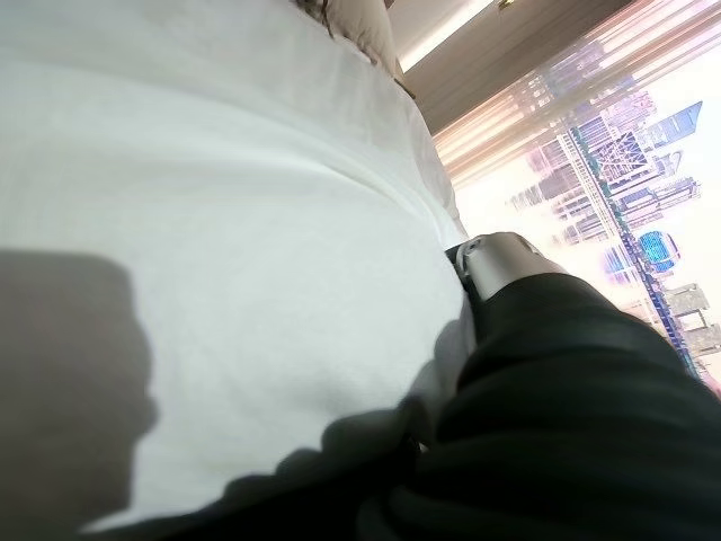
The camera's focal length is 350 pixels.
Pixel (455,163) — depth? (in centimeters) 294.4 centimeters, roughly.
